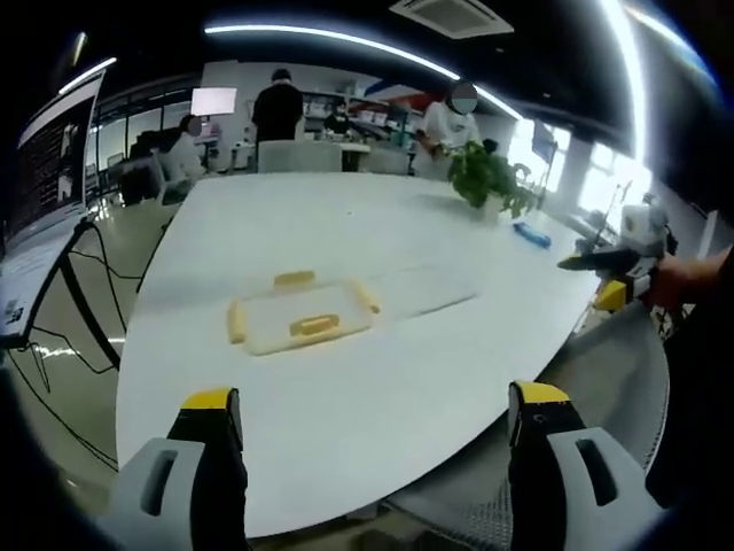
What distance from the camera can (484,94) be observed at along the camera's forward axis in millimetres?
3687

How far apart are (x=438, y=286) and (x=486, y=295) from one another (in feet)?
0.338

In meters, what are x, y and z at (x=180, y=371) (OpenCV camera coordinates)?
(-0.222, 0.110, 0.197)

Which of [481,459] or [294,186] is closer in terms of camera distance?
[481,459]

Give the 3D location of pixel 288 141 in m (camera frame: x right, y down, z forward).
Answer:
(-0.416, -0.649, 1.001)

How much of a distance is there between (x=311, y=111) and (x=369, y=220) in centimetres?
481.6

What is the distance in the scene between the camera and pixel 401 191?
104.1 cm

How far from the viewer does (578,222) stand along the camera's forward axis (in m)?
2.890

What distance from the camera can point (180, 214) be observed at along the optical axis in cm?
53.4

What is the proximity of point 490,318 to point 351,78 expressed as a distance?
557.7 cm

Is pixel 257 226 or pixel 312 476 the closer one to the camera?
pixel 312 476

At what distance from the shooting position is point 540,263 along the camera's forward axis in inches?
25.52

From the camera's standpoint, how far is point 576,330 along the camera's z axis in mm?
399

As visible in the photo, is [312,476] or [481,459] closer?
[312,476]

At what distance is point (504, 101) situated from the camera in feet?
12.274

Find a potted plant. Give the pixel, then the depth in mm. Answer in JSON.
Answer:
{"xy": [491, 181], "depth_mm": 782}

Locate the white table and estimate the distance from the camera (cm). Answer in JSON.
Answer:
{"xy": [344, 402], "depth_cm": 22.5}

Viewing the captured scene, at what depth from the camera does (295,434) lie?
184 millimetres

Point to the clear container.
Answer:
[301,324]

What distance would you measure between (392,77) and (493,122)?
262.4 centimetres
